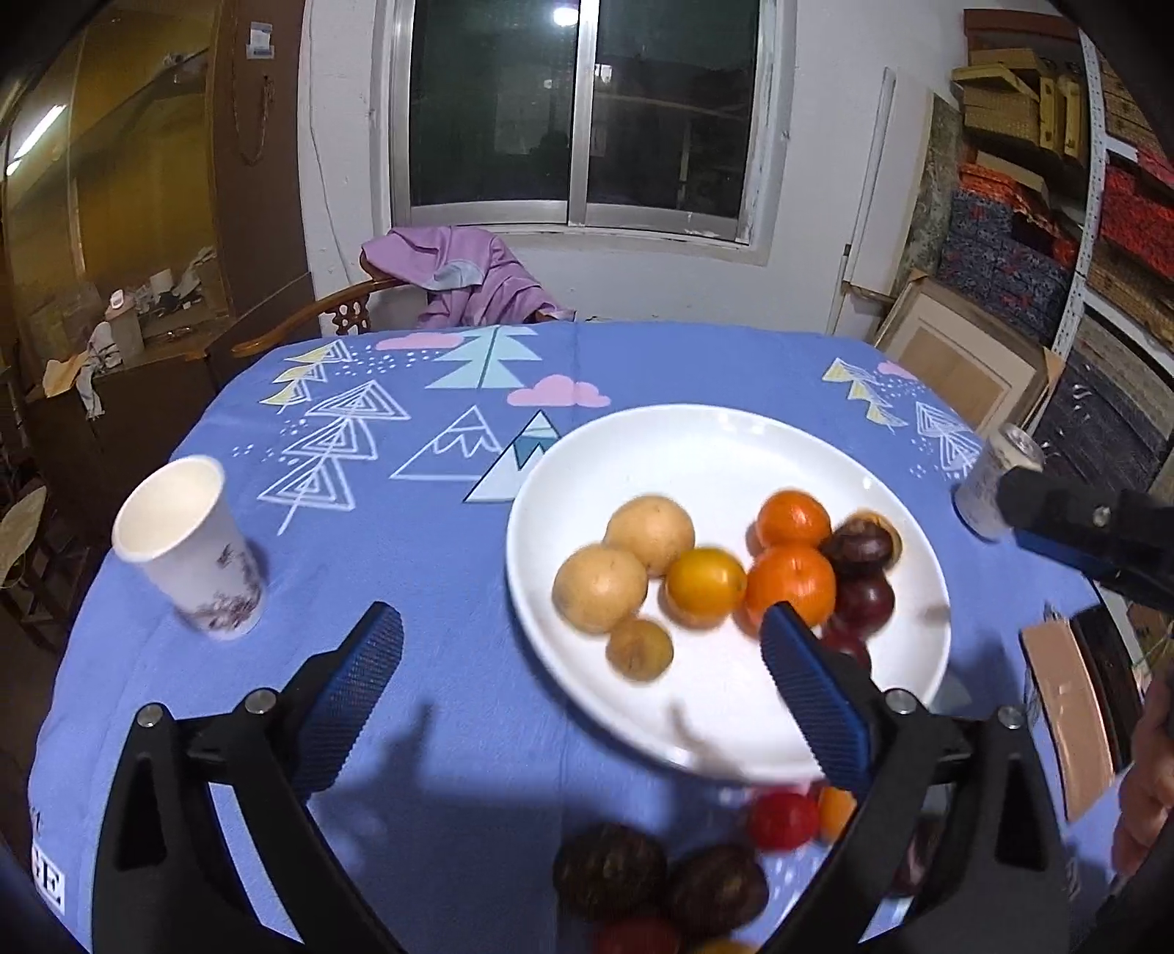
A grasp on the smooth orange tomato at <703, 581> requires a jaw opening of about 0.04m.
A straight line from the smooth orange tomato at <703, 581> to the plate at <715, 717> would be 0.06m long.
